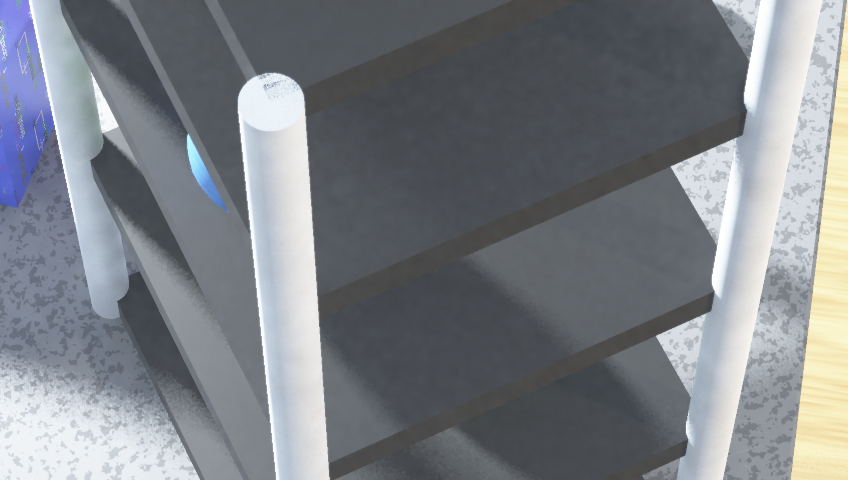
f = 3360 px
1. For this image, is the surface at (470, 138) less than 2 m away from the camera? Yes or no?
yes
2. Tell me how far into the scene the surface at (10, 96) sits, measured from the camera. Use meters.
1.57 m
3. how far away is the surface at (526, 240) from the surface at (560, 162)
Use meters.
0.15 m
